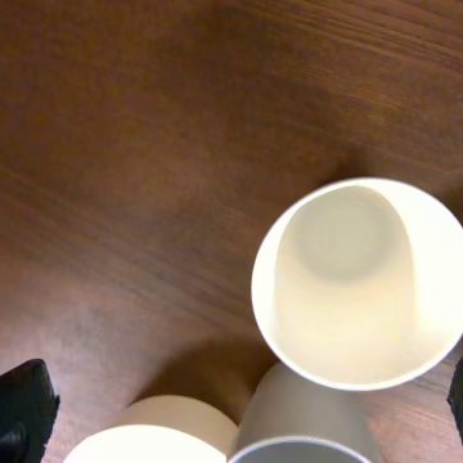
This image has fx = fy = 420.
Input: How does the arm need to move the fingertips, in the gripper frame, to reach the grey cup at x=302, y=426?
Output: 1.9 centimetres to the right; 7.0 centimetres down; 4.5 centimetres forward
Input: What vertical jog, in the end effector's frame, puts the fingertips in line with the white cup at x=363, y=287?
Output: 4.8 centimetres down
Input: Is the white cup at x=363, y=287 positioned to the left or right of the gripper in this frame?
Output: right
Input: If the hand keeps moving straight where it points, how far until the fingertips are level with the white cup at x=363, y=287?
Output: 11.1 centimetres
